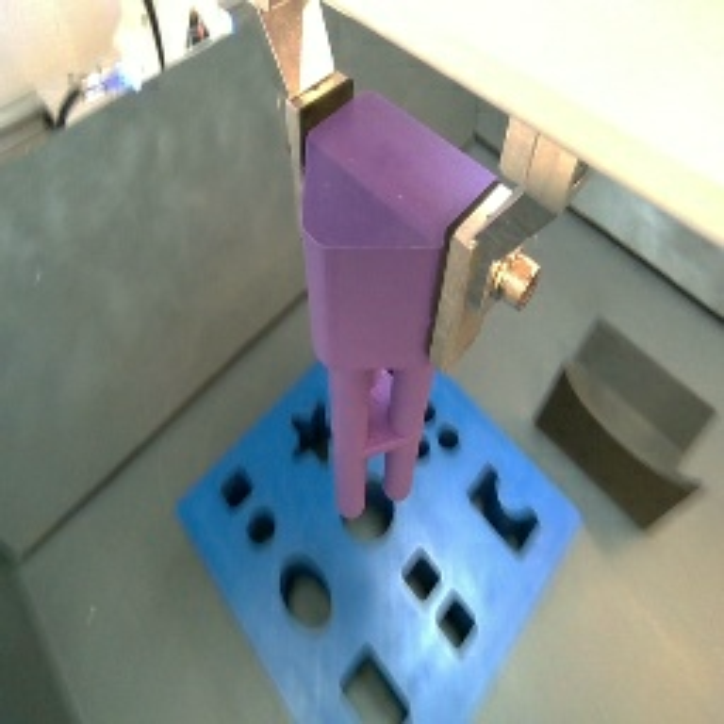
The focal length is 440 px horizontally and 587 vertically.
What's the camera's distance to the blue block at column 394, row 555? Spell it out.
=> three hundred thirty-nine millimetres
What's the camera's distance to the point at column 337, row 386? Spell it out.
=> one hundred eighty millimetres
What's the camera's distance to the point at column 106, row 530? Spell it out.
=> three hundred ninety-eight millimetres
